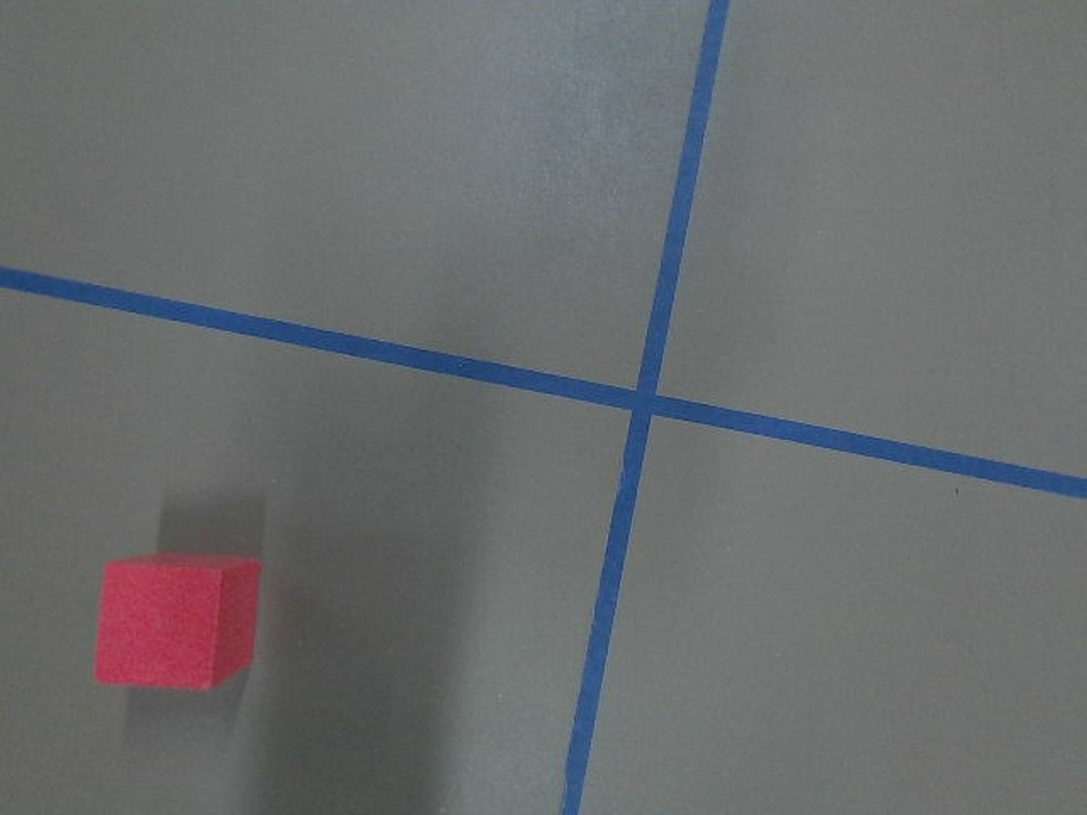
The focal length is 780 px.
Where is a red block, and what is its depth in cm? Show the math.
Position in the image: (179, 612)
Endpoints: (101, 615), (255, 625)
Apparent span = √((255 − 101)² + (625 − 615)²) = 154 px
Actual span ≈ 6.7 cm
Distance from the camera = focal length × actual span ÷ apparent span = 780 × 6.7 ÷ 154 = 33.9 cm
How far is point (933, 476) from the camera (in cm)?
39.3
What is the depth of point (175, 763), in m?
0.372
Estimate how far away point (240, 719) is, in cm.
37.4
